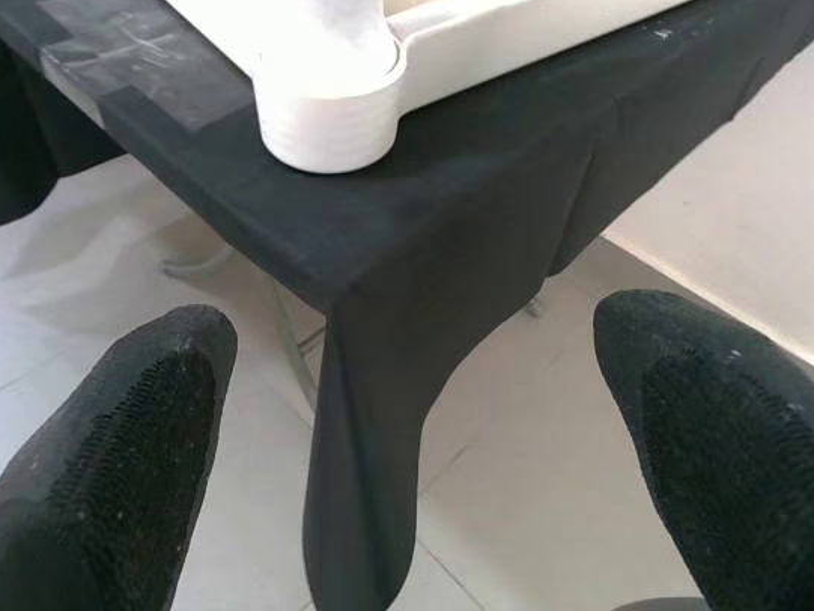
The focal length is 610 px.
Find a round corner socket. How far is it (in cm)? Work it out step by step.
Location: (321, 133)
Opposite edges: (259, 120), (401, 104)
Span in pixels = √((401 − 259)² + (120 − 104)²) = 143 px
Actual span ≈ 5.6 cm
Depth = focal length × actual span / span in pixels = 610 × 5.6 / 143 = 23.9 cm
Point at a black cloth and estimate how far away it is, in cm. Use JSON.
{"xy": [742, 444], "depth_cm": 6.8}
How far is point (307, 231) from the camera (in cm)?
22.6
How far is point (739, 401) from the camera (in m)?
0.069
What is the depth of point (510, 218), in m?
0.279
